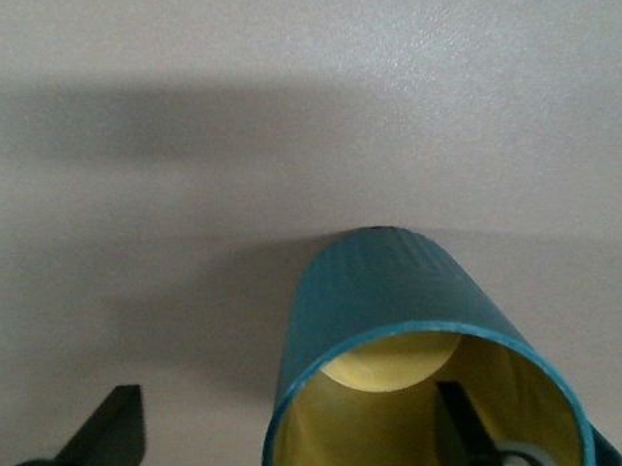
distance between the cup at (x=409, y=383) and pixel (x=599, y=321)	86 millimeters.
the cup at (x=409, y=383) depth from viewpoint	230 millimeters.
pixel (x=128, y=34) depth from viewpoint	194 millimeters.
d(pixel (x=128, y=34), pixel (x=611, y=441))	272 millimeters.
farther target (pixel (x=479, y=319), pixel (x=292, y=160))	Pixel (x=292, y=160).
measured depth of pixel (x=611, y=441)	239 millimeters.
depth reading for pixel (x=599, y=321)	223 millimeters.
pixel (x=618, y=428) distance from lens	237 millimeters.
